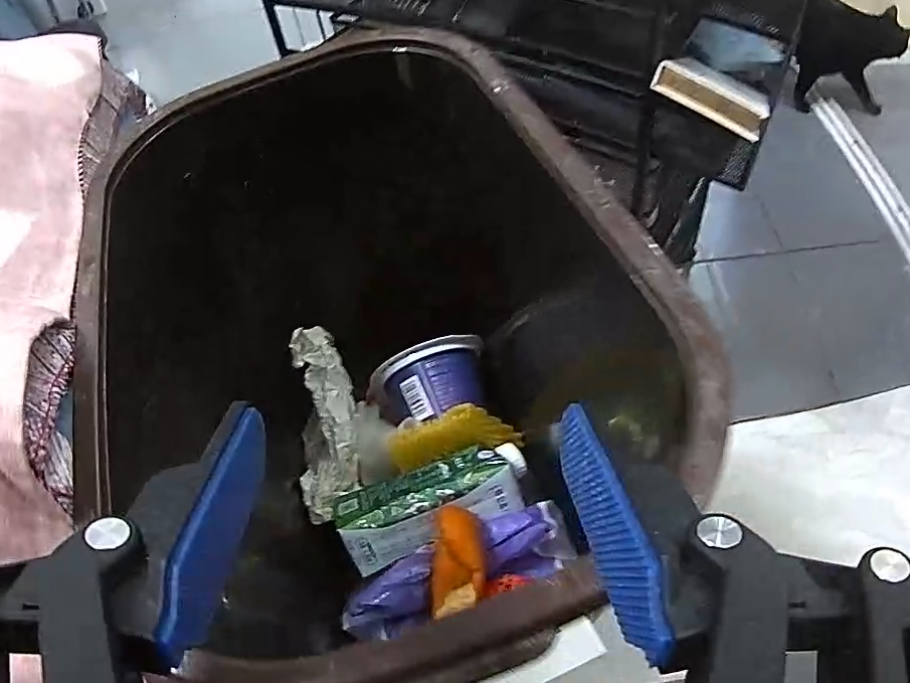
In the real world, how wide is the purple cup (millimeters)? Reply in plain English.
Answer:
Measured across, the purple cup comes to 52 mm.
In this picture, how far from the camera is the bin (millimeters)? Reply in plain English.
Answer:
Looking through the camera, the bin is about 377 mm away.
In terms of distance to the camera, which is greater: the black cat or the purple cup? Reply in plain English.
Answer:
Of the black cat and the purple cup, the one with the larger depth is the black cat.
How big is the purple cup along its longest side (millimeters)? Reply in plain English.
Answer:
A ruler laid along the purple cup would read about 84 mm.
